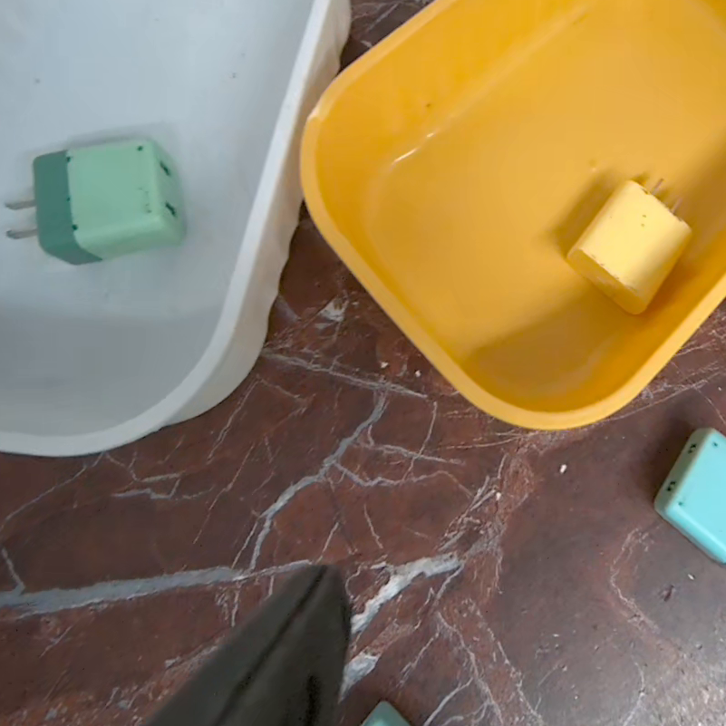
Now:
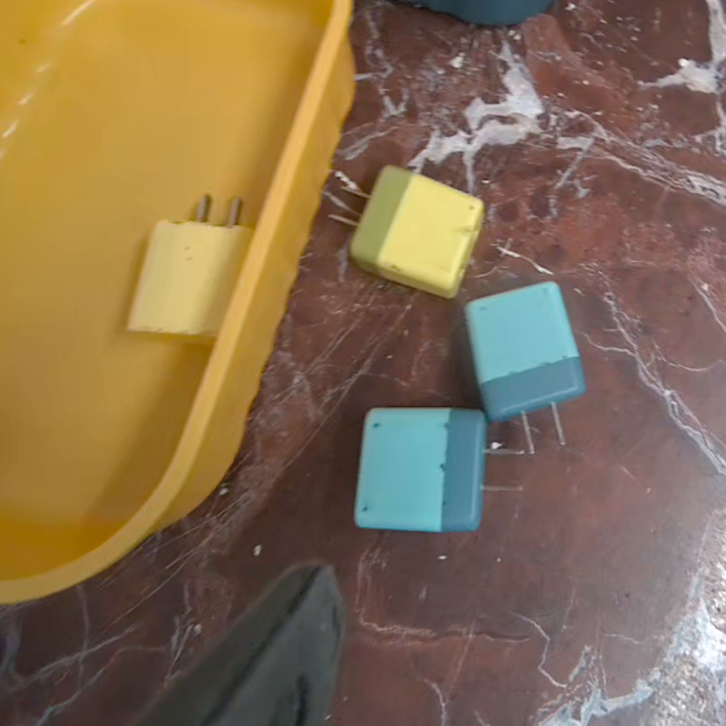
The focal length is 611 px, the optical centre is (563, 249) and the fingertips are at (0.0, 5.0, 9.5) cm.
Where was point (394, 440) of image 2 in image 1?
[723, 465]
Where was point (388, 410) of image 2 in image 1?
[724, 437]
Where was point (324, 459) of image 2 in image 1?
[639, 434]
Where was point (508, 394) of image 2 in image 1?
out of view
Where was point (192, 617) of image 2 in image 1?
[498, 485]
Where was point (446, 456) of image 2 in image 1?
out of view
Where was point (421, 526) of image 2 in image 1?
[713, 546]
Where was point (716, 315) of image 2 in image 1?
out of view
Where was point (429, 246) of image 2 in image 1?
out of view
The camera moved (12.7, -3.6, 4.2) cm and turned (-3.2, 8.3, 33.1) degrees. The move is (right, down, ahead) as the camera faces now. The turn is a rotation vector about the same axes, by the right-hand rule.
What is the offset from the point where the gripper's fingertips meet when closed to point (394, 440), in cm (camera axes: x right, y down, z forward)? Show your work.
In image 1: (723, 465)
Lens distortion: small
Without the rotation = (723, 465) rotated by (3.2, -8.3, -33.1) degrees = (711, 330)
Parallax in x = 711 - 394 = 317 px
Pixels from centre = 711 - 563 = 148 px
Depth = (focal length * move right - pixels from centre * move ahead) / parallax = (611 * 12.7 - 148 * 4.2) / 317 = (7759.7 - 621.6) / 317 = 7138.1 / 317 = 22.5 cm
Right of the camera ≈ -6.2 cm
Down from the camera ≈ 6.6 cm
From the fingertips = (right, down, depth) - fingertips = (-6.2, 6.6, 22.5) - (0.0, 5.0, 9.5) = (-6.2, 1.6, 13.0) cm
Between the fingers? no
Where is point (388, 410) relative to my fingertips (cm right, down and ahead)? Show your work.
In image 1: (724, 437)
Lens distortion: small
Without the rotation = (724, 437) rotated by (3.2, -8.3, -33.1) degrees = (698, 308)
Parallax in x = 698 - 388 = 310 px
Pixels from centre = 698 - 563 = 135 px
Depth = (focal length * move right - pixels from centre * move ahead) / parallax = (611 * 12.7 - 135 * 4.2) / 310 = (7759.7 - 567) / 310 = 7192.7 / 310 = 23.2 cm
Right of the camera ≈ -6.7 cm
Down from the camera ≈ 5.7 cm
From the fingertips = (right, down, depth) - fingertips = (-6.7, 5.7, 23.2) - (0.0, 5.0, 9.5) = (-6.7, 0.7, 13.7) cm
Between the fingers? no
